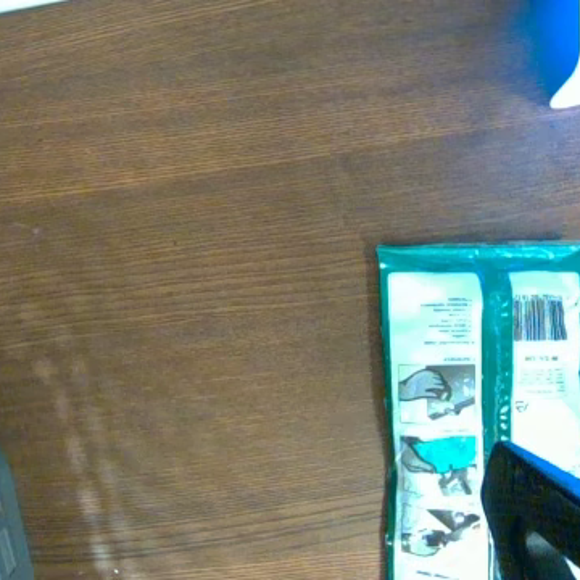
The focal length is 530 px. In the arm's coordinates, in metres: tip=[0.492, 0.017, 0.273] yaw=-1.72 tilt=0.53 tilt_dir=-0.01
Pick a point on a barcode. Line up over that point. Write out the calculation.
Barcode: pixel (537, 308)
Spot straight below the gripper: (257, 364)
Error right in the image ≈ 0.186 m
Error up in the image ≈ 0.041 m
Image right, in the arm's axes = (cos(yaw), sin(yaw)) = (cos(-1.72), sin(-1.72)) = (-0.149, -0.989)
Image up, in the arm's axes = (-sin(yaw), cos(yaw)) = (0.989, -0.149)
Move = error right × image right + error up × image up = 0.186 × (-0.149, -0.989) + 0.041 × (0.989, -0.149) = (0.013, -0.190) m
Goal = tip + move = (0.492, 0.017) + (0.013, -0.190) = (0.505, -0.173) m
Distance to move = √(0.013² + (-0.190)²) = 0.190 m
Lined up already (within 0.02 m)? 0.190 ≥ 0.02, so no
